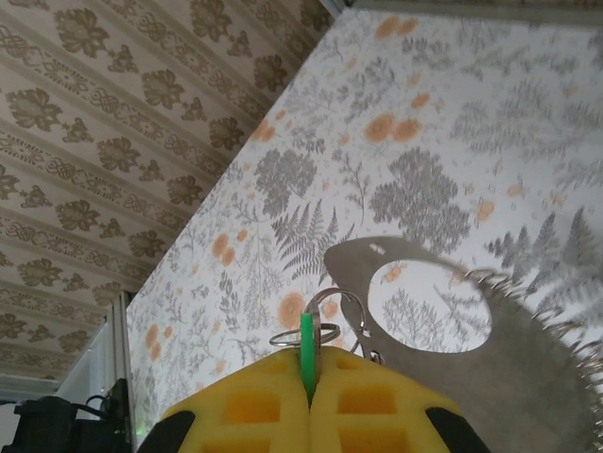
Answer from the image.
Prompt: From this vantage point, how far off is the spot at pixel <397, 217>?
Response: The range from the camera to the spot at pixel <397, 217> is 14.6in.

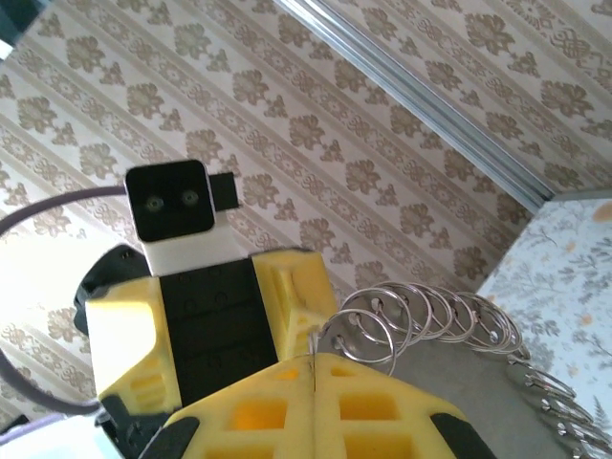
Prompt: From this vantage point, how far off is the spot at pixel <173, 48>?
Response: The range from the camera to the spot at pixel <173, 48> is 27.1in.

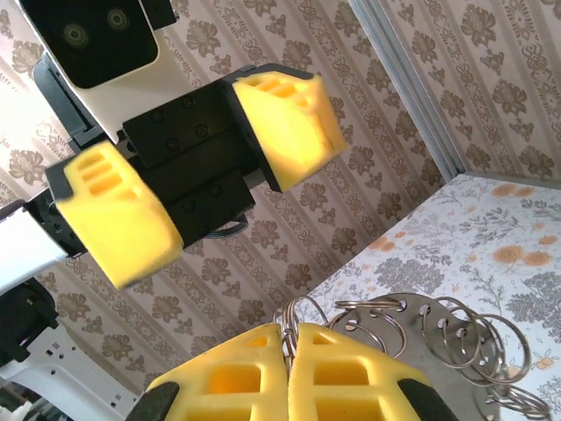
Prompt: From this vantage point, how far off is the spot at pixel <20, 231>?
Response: The range from the camera to the spot at pixel <20, 231> is 11.0in.

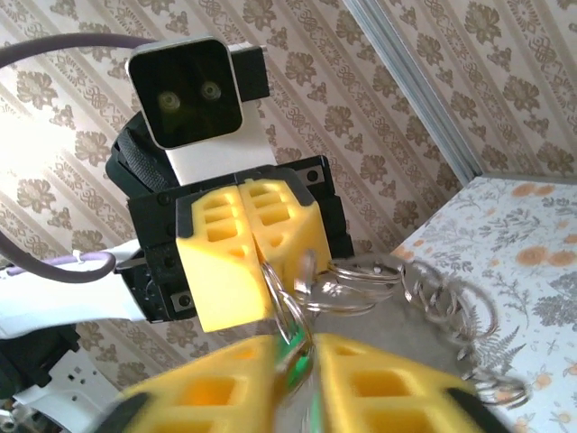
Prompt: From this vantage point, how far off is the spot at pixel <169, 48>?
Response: The range from the camera to the spot at pixel <169, 48> is 5.5in.

